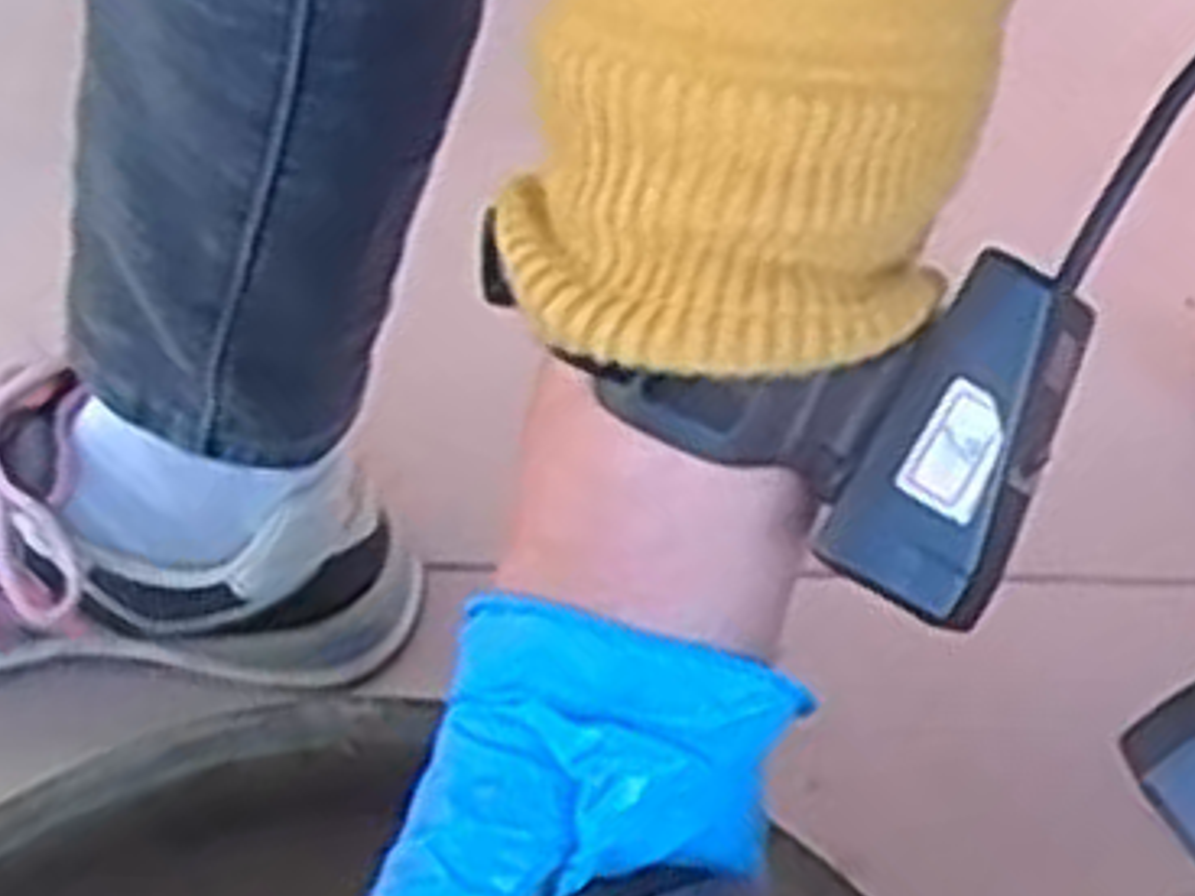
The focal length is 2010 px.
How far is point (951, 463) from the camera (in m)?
0.38
